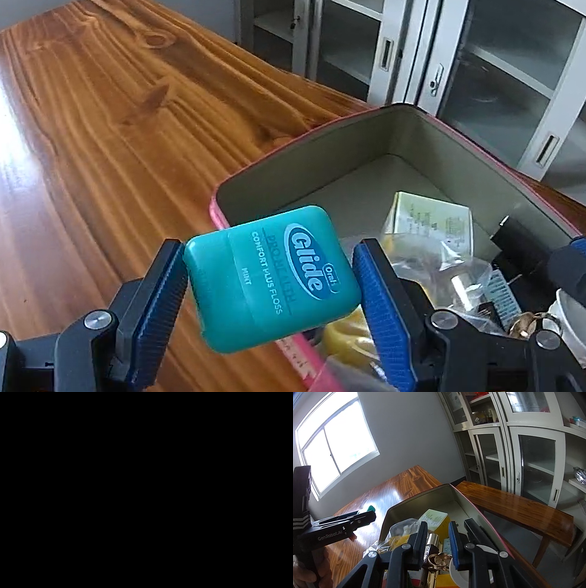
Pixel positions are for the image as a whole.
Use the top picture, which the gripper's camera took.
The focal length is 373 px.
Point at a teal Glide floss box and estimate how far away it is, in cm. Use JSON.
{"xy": [273, 278], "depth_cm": 10.6}
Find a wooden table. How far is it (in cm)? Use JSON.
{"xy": [61, 122], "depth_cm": 34.3}
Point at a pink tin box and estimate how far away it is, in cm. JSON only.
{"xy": [323, 134], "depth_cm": 24.9}
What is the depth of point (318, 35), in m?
1.270
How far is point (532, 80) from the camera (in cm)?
75.5
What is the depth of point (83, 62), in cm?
43.2
